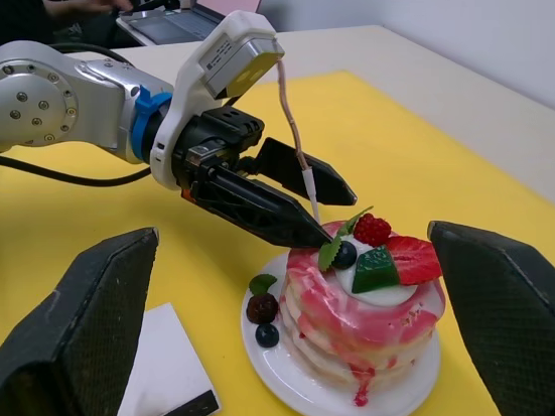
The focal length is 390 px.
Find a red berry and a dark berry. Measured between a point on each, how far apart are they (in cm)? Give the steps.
Red berry: pixel (373, 232), depth ≈ 20.9 cm
Dark berry: pixel (345, 258), depth ≈ 20.2 cm
Gap across the image ≈ 2.0 cm
Depth gap = 20.9 - 20.2 = 0.7 cm
Total distance = sqrt(gap across the image^2 + depth gap^2) = sqrt(2.0^2 + 0.7^2) = 2.1 cm
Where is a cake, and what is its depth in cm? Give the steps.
Position in the image: (364, 298)
Opposite edges: (289, 253), (425, 346)
Size in pixels = sqrt((425 - 289)^2 + (346 - 253)^2) = 165 px
True size ≈ 8.4 cm
Distance from the camera = focal length * true size / size in pixels = 390 * 8.4 / 165 = 19.9 cm
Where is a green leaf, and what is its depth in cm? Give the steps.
Position in the image: (260, 283)
Opposite edges: (252, 293), (269, 275)
Size in pixels = sqrt((269 - 252)^2 + (293 - 275)^2) = 25 px
True size ≈ 1.7 cm
Distance from the camera = focal length * true size / size in pixels = 390 * 1.7 / 25 = 26.5 cm
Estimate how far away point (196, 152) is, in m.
0.22
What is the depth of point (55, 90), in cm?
23.6
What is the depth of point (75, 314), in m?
0.06
